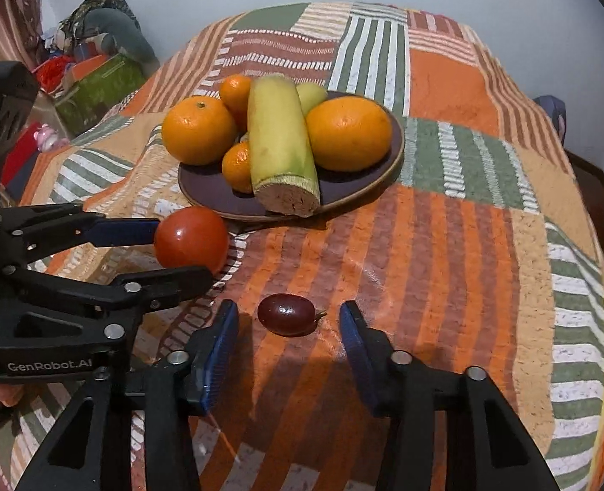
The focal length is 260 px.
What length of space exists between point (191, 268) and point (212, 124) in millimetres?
124

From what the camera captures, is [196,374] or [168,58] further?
[168,58]

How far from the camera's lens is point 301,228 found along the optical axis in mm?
154

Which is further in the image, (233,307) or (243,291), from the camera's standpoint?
(243,291)

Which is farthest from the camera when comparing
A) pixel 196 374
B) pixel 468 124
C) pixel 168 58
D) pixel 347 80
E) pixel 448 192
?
pixel 168 58

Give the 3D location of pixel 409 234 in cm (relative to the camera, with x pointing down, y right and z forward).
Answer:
(-0.6, 6.3, 14.4)

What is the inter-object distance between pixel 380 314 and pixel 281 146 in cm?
10.0

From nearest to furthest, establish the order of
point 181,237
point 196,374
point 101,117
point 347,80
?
point 196,374
point 181,237
point 347,80
point 101,117

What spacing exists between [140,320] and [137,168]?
0.672 feet

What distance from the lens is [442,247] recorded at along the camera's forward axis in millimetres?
138

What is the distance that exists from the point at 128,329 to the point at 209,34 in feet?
1.667

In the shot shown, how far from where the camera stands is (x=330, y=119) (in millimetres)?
155

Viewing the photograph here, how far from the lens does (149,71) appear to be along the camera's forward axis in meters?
1.125

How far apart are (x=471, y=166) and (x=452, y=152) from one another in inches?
0.88

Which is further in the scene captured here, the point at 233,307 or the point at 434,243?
the point at 434,243

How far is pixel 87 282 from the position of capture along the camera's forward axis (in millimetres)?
78

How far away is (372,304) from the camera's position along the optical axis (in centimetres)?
12.6

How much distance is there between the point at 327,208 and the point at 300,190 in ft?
0.093

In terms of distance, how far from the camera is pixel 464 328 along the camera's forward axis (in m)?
0.113

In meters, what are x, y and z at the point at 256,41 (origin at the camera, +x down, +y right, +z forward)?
(-0.316, -0.066, 0.314)

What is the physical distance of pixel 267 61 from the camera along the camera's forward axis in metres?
0.307

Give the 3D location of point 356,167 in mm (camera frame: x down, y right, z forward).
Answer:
(-51, 36, 166)

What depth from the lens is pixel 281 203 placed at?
0.457ft
